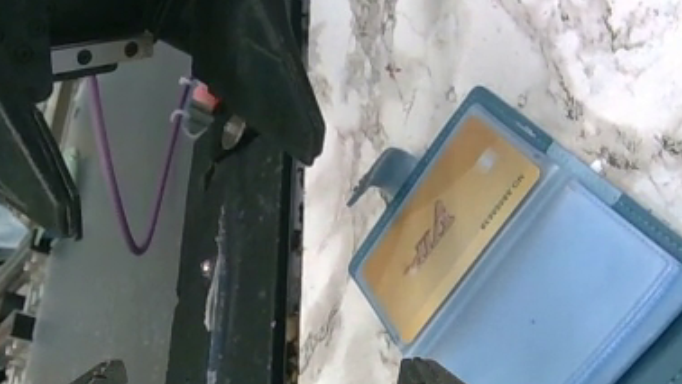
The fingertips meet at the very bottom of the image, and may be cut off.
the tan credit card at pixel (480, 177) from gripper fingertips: 164 millimeters.
